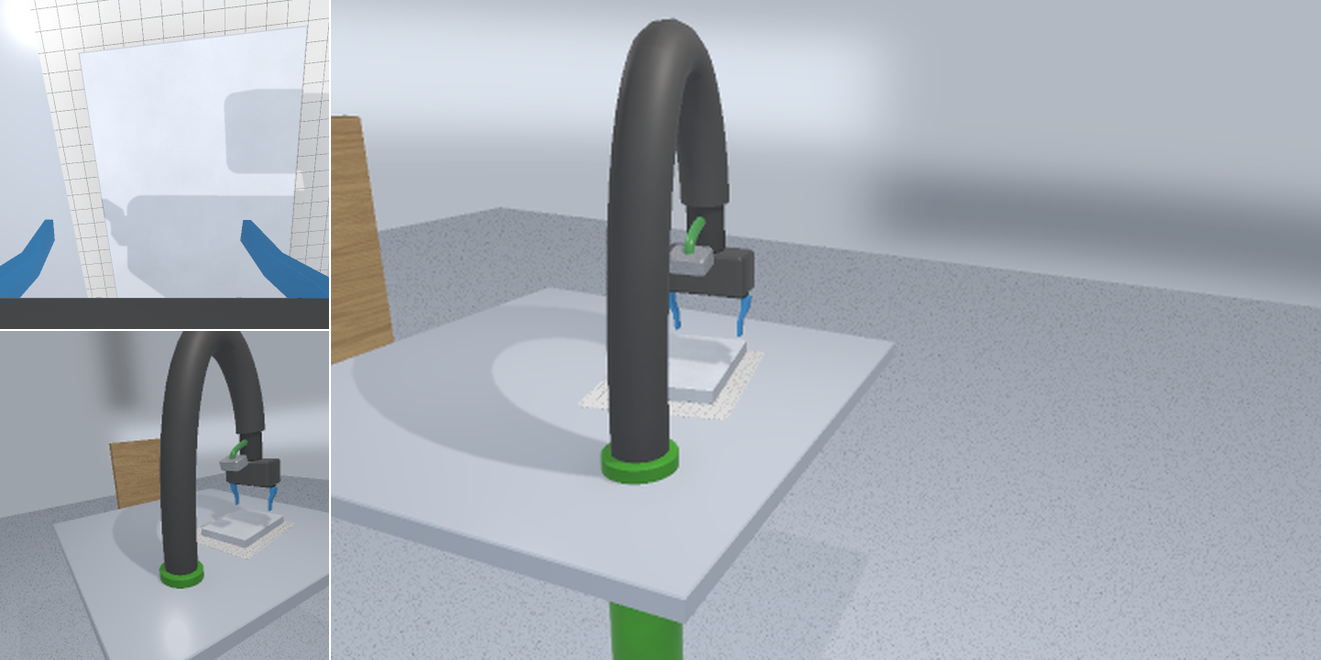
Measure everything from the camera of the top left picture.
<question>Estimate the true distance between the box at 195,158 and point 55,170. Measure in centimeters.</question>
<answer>Approx. 10.6 centimeters</answer>
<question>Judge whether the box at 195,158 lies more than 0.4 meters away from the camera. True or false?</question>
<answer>False</answer>
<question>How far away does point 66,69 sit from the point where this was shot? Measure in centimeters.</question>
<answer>Approx. 17.1 centimeters</answer>
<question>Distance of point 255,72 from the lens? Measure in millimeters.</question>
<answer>Approx. 167 millimeters</answer>
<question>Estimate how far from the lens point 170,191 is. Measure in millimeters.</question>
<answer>Approx. 189 millimeters</answer>
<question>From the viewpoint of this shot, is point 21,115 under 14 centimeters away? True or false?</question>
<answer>False</answer>
